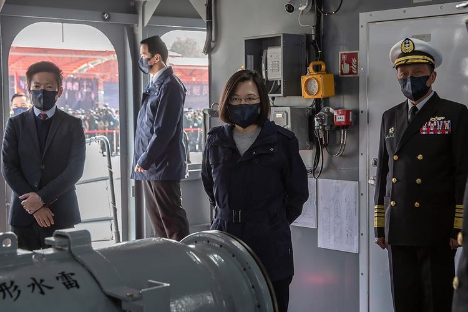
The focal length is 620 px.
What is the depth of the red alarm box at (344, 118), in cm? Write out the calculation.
Opposite edges: (333, 117), (352, 117)
True size across the view ~ 12.7 cm
Size in pixels = 352 - 333 = 19 px
Distance = focal length * true size / size in pixels = 620 * 12.7 / 19 = 414.4 cm
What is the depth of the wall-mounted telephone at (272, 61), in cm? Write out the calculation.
Opposite edges: (271, 46), (272, 80)
True size across the view ~ 24.1 cm
Size in pixels = sqrt((272 - 271)**2 + (80 - 46)**2) = 34 px
Distance = focal length * true size / size in pixels = 620 * 24.1 / 34 = 439.5 cm
